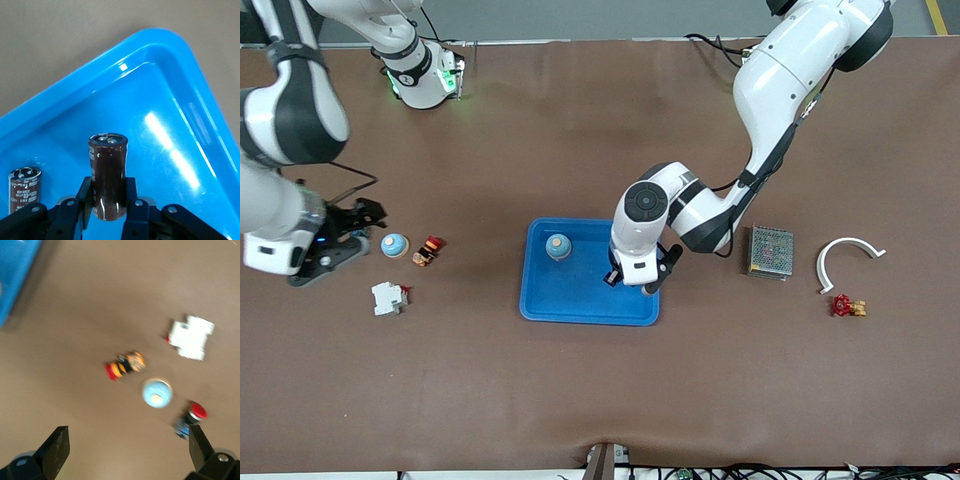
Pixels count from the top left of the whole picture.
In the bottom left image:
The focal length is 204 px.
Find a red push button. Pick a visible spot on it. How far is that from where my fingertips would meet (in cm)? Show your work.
Where the fingertips would meet: pixel (128, 428), depth ~ 16.4 cm
Red push button: pixel (191, 419), depth ~ 43.1 cm
Forward = object depth - fingertip depth = 43.1 - 16.4 = 26.7 cm
Right of the fingertips ~ 11.5 cm
Down from the fingertips ~ 7.9 cm
Distance = sqrt(forward**2 + right**2 + down**2) = sqrt(26.7**2 + 11.5**2 + 7.9**2) = 30.1 cm
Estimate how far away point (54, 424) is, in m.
0.511
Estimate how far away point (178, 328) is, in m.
0.378
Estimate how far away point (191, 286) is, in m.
0.387
